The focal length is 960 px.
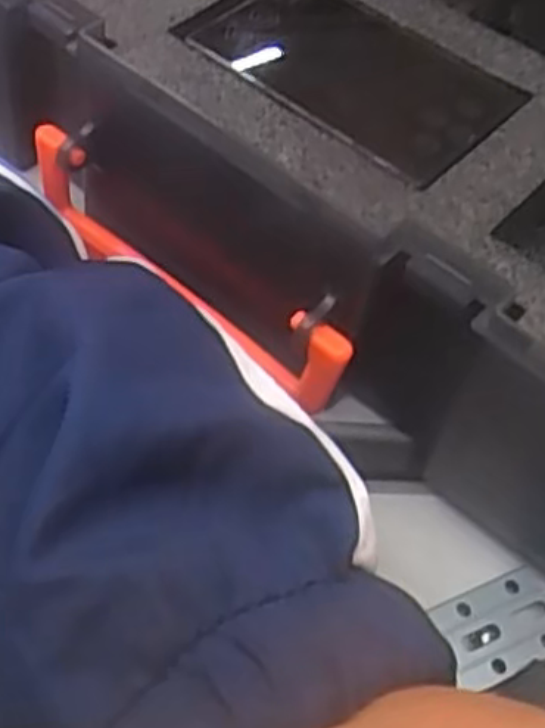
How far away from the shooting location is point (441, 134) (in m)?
0.27

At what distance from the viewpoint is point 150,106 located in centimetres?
25.6

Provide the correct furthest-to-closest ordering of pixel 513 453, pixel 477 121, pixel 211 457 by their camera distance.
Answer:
1. pixel 477 121
2. pixel 513 453
3. pixel 211 457

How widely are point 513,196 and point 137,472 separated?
134mm

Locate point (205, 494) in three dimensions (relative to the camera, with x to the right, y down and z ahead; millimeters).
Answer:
(-13, 25, 183)

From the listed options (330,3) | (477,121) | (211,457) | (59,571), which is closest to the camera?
(59,571)

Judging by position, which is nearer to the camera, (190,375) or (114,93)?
(190,375)

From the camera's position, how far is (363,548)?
0.19m

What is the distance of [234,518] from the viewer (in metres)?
0.18

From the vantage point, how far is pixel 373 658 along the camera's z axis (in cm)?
16.9

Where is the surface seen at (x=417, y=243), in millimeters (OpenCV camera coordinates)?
(35, -29, 236)

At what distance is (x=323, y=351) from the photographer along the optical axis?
0.828 feet

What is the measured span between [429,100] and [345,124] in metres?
0.03

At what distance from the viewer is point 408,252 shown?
9.22 inches

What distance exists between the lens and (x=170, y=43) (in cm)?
27.9

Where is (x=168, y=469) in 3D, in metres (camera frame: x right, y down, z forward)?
(-0.020, 0.020, 0.182)

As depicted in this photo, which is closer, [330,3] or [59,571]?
[59,571]

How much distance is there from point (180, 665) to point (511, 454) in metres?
0.12

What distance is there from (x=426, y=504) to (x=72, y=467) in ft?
0.46

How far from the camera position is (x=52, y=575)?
16.3 centimetres

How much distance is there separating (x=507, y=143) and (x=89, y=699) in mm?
187

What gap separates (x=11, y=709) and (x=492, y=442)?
0.14 m

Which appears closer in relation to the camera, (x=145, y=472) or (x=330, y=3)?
(x=145, y=472)
